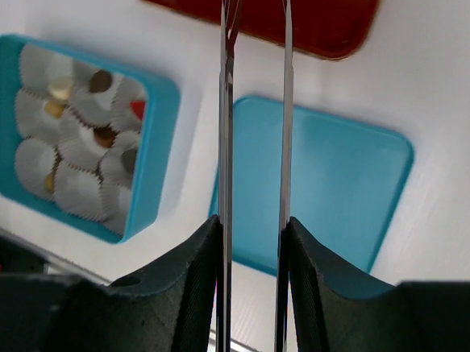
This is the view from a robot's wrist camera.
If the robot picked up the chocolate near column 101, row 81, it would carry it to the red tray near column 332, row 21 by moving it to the right in the frame.
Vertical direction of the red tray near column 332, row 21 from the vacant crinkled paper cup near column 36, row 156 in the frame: up
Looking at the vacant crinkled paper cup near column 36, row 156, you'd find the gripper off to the right in this shot.
